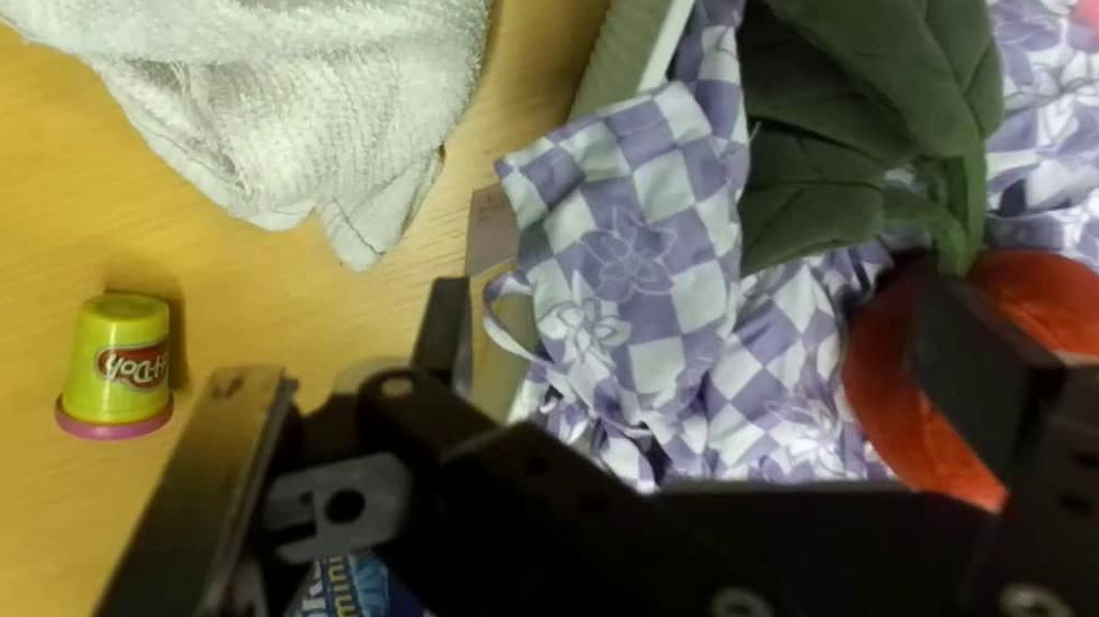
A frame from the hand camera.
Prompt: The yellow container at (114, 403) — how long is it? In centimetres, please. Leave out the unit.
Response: 6.6

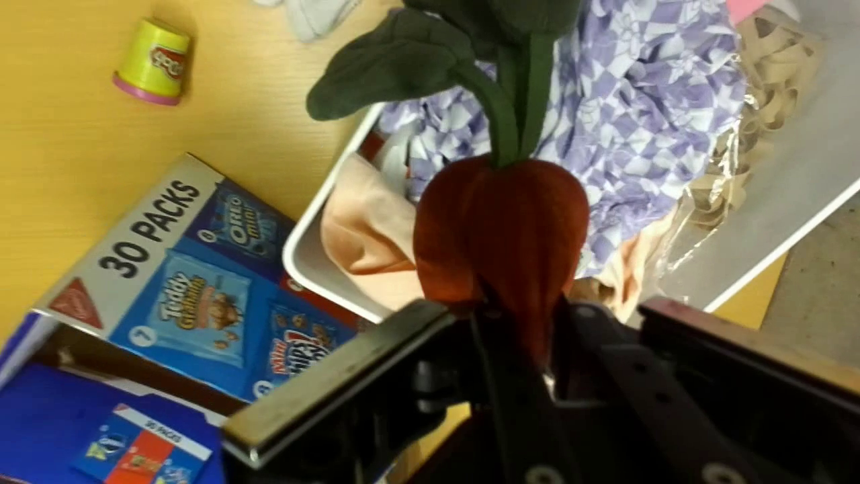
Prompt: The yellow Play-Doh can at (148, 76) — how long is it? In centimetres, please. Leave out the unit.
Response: 6.0

